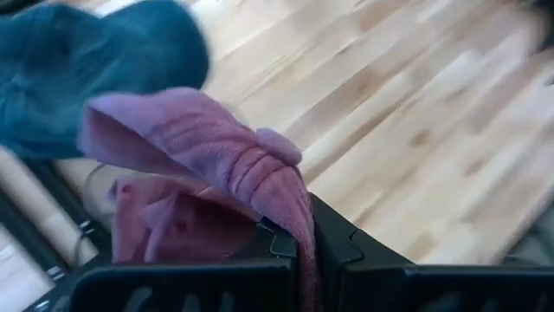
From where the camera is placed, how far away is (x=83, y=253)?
34.2 centimetres

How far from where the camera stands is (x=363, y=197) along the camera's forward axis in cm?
44.1

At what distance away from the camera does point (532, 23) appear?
558mm

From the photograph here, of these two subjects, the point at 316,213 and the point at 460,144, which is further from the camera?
the point at 460,144

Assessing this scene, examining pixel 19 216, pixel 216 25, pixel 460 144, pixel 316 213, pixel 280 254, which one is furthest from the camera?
pixel 460 144

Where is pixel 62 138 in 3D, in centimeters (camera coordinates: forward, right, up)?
(27.5, -21.5, 2.1)

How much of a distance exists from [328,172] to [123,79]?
29.7 cm

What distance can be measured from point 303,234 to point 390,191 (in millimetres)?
416

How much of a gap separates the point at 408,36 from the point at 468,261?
0.401 meters

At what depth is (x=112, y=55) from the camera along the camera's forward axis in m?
0.308

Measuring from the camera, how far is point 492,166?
504 mm

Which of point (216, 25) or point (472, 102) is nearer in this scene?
point (216, 25)

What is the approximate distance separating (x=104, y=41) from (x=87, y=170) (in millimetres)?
160

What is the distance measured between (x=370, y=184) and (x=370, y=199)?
2.5cm

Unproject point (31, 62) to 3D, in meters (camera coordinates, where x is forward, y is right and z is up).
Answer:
(0.284, -0.253, 0.098)

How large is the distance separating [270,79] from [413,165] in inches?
10.80

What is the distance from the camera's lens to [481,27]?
525 millimetres

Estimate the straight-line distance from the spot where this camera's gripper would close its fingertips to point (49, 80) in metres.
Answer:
0.326

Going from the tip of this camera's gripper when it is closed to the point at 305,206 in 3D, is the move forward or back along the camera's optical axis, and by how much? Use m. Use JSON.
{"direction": "back", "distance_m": 0.022}

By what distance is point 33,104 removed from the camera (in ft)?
0.879

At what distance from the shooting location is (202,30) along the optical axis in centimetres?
37.4

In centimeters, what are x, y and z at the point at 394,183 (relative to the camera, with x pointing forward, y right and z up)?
(45.5, 18.7, -4.0)

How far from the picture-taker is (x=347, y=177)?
0.437 m

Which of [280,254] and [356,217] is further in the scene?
[356,217]

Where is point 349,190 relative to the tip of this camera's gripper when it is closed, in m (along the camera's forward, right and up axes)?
(0.326, 0.099, -0.029)

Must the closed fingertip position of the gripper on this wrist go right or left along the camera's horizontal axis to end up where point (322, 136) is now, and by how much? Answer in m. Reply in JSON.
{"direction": "right", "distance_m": 0.056}

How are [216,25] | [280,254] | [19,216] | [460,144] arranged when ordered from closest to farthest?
[280,254] < [19,216] < [216,25] < [460,144]
